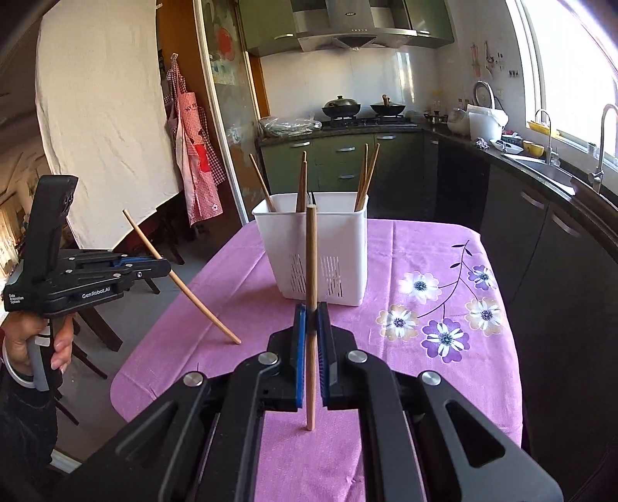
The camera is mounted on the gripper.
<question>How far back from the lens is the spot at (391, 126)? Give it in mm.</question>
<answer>1522</answer>
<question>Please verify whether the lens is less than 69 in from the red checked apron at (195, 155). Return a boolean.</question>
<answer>true</answer>
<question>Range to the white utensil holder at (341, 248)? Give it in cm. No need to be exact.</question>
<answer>29</answer>
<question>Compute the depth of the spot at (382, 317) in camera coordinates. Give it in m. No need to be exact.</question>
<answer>0.32</answer>
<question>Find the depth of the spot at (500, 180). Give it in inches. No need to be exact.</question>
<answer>28</answer>
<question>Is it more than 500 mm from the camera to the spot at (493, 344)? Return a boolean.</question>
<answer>false</answer>
